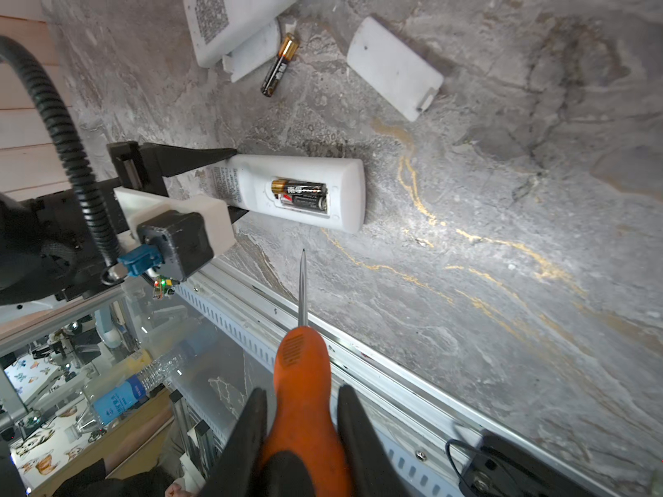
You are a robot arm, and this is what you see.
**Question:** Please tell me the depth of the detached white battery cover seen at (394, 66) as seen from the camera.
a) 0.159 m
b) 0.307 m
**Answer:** a

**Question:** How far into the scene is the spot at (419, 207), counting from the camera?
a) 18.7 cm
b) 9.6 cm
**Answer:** a

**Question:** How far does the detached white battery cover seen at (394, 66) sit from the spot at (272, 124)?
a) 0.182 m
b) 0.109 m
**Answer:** b

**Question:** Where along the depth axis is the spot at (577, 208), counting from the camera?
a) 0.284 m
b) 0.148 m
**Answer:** b

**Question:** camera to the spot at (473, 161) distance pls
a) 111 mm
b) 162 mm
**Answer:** b

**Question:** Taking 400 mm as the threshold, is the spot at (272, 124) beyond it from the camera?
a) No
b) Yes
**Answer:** a

